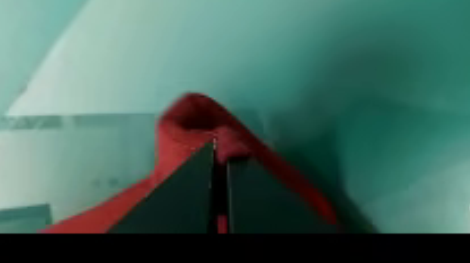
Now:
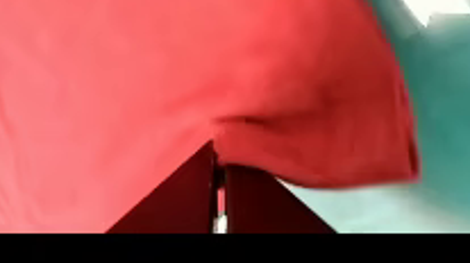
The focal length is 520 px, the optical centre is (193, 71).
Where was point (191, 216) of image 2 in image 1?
on the gripper
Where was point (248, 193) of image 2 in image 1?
on the gripper
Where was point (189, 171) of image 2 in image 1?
on the gripper
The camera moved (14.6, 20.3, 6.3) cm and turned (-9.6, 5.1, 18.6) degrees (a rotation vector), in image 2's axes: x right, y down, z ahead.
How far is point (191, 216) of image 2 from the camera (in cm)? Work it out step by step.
In image 1: it moves with the camera, so can't triangulate
Depth ≈ 11.6 cm
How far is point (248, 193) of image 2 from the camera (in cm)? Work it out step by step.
In image 1: it moves with the camera, so can't triangulate
Depth ≈ 12.5 cm
